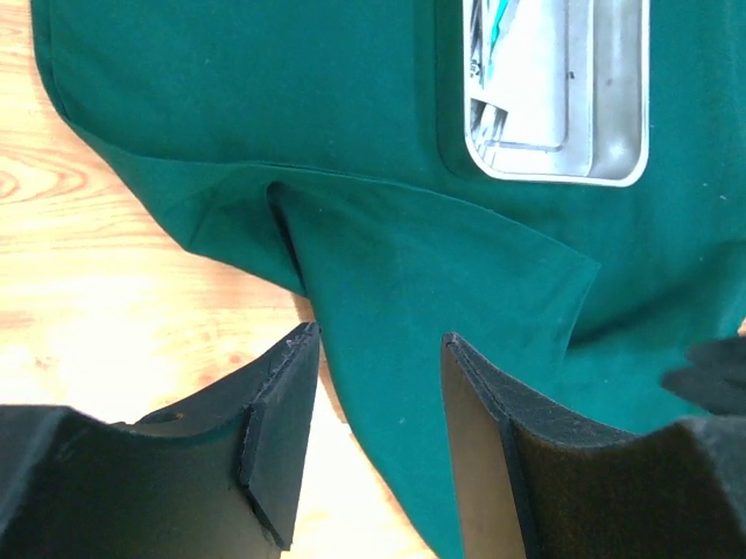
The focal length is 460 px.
Align with the green cloth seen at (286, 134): left or right?
Left.
Distance the end effector must still advance to draw level with the green cloth (inches)?
Around 6.3 in.
